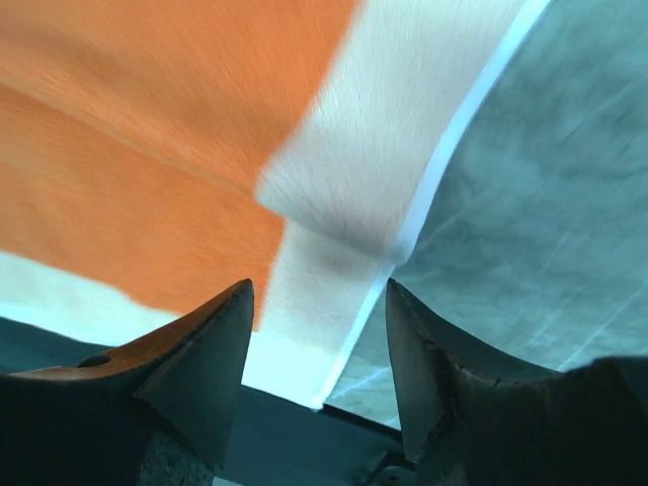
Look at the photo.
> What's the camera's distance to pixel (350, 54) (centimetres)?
13.6 centimetres
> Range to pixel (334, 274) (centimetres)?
18.9 centimetres
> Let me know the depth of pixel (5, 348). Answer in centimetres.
25.8 centimetres
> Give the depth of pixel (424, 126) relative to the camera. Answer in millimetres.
146 millimetres
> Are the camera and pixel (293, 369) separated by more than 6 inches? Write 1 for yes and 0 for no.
1
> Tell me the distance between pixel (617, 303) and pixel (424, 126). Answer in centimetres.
12.0 centimetres
